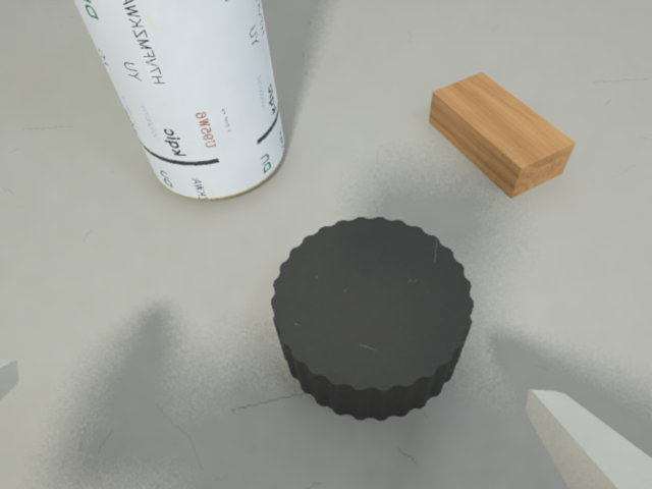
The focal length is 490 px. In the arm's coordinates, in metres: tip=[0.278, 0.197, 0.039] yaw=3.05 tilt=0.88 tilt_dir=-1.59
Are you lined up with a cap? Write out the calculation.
Cap: at (372, 316)
Spot straight below the gripper: (297, 449)
Gap right in the image ≈ 0.020 m
Gap up in the image ≈ 0.029 m
Image right, in the arm's axes = (cos(yaw), sin(yaw)) = (cos(3.05), sin(3.05)) = (-0.996, 0.091)
Image up, in the arm's axes = (-sin(yaw), cos(yaw)) = (-0.091, -0.996)
Move = gap right × image right + gap up × image up = 0.020 × (-0.996, 0.091) + 0.029 × (-0.091, -0.996) = (-0.023, -0.027) m
New position = tip + move = (0.278, 0.197) + (-0.023, -0.027) = (0.255, 0.170) m
Length of the move = √((-0.023)² + (-0.027)²) = 0.035 m
Lined up (within 0.02 m)? 0.035 ≥ 0.02, so no
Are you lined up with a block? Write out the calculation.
Block: at (499, 133)
Spot straight below the gripper: (297, 449)
Gap right in the image ≈ 0.067 m
Gap up in the image ≈ 0.109 m
Image right, in the arm's axes = (cos(yaw), sin(yaw)) = (cos(3.05), sin(3.05)) = (-0.996, 0.091)
Image up, in the arm's axes = (-sin(yaw), cos(yaw)) = (-0.091, -0.996)
Move = gap right × image right + gap up × image up = 0.067 × (-0.996, 0.091) + 0.109 × (-0.091, -0.996) = (-0.077, -0.102) m
New position = tip + move = (0.278, 0.197) + (-0.077, -0.102) = (0.201, 0.095) m
Length of the move = √((-0.077)² + (-0.102)²) = 0.128 m
Lined up (within 0.02 m)? 0.128 ≥ 0.02, so no
